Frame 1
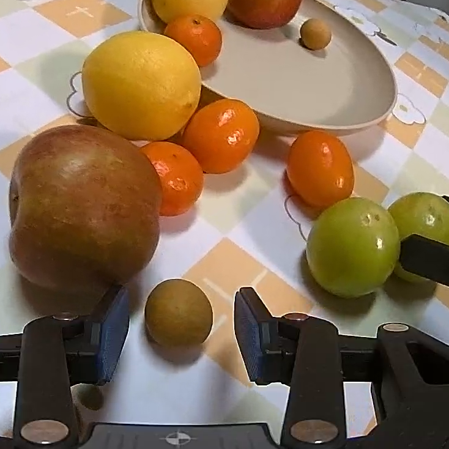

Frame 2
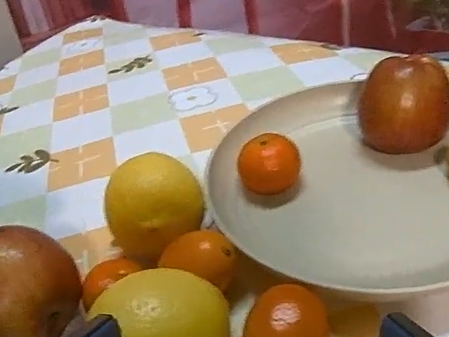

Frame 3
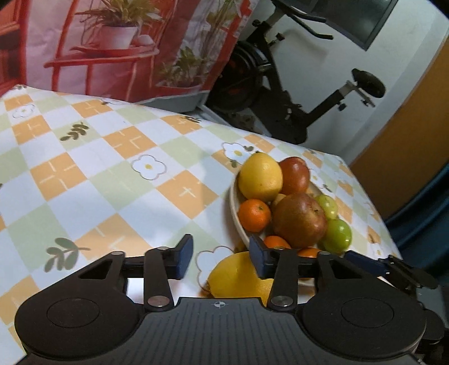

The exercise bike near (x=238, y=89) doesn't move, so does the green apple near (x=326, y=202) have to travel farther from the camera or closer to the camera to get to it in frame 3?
Farther
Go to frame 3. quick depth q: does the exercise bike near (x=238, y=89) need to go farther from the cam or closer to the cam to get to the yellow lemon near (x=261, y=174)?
Closer
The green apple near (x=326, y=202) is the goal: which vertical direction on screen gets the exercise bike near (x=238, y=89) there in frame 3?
Down
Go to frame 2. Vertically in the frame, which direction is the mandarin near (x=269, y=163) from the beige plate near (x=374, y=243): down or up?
Up
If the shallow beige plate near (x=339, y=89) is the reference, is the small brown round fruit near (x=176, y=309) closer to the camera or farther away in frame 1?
Closer
